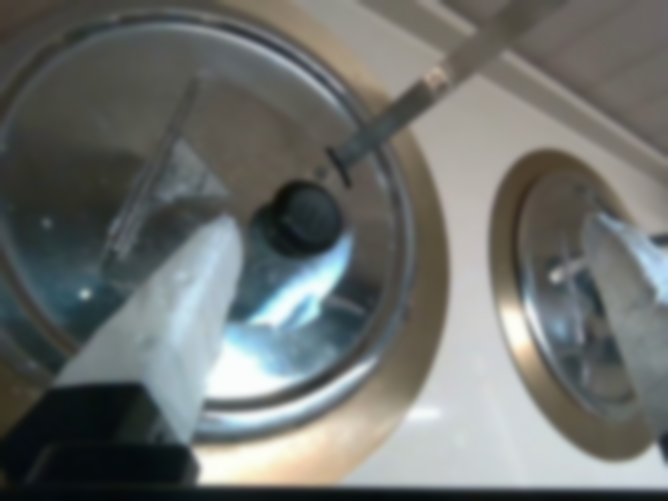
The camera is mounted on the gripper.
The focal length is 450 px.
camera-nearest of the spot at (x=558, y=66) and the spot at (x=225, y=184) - The spot at (x=225, y=184)
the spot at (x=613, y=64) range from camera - 435 millimeters
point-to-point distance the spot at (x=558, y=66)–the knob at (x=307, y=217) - 347 millimeters
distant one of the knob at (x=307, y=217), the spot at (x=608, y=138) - The spot at (x=608, y=138)
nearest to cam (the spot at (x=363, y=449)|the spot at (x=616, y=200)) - The spot at (x=363, y=449)
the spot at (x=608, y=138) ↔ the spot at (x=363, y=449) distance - 468 millimeters
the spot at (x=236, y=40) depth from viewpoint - 290 millimeters
